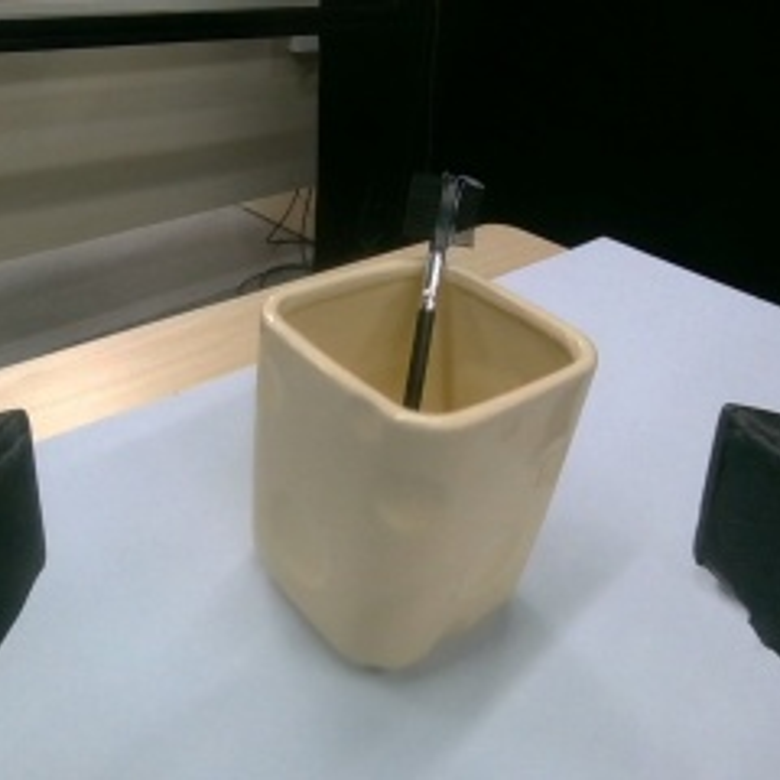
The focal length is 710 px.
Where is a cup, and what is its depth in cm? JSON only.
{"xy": [414, 453], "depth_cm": 17.4}
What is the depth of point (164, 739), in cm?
21.2
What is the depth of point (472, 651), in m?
0.245
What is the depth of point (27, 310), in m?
1.649
